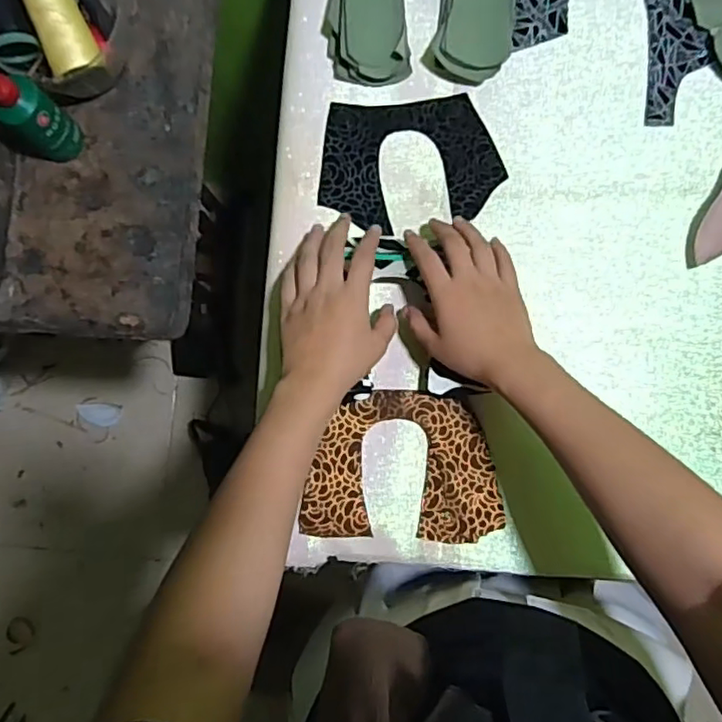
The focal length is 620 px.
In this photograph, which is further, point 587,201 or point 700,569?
point 587,201

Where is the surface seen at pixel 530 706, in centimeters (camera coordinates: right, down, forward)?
(7.4, 15.1, 25.8)

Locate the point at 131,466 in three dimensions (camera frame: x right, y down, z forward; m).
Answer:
(-0.473, 0.224, 1.290)

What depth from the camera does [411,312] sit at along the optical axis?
515 mm

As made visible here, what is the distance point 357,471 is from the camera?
0.526 meters

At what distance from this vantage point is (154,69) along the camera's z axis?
23.22 inches

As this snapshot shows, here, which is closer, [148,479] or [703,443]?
[703,443]

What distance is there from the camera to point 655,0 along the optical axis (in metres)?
0.544

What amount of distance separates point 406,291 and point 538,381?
6.40 inches

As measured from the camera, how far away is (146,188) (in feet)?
1.892

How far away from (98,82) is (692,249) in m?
0.531

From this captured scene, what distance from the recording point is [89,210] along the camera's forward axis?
0.581m

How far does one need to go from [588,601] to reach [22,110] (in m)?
0.615

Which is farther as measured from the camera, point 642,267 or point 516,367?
point 642,267

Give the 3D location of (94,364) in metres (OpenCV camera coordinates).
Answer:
(-0.534, 0.013, 1.267)

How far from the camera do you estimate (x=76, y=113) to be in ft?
1.925

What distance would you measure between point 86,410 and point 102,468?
0.124 meters

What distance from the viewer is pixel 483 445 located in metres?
0.519

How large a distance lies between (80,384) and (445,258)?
3.344 feet

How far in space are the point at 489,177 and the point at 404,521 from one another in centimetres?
30.9

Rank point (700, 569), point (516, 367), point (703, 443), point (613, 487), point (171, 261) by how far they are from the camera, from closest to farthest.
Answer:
point (700, 569)
point (613, 487)
point (516, 367)
point (703, 443)
point (171, 261)

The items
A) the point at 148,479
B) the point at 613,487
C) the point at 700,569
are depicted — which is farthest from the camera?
the point at 148,479

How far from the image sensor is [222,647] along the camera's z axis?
12.93 inches
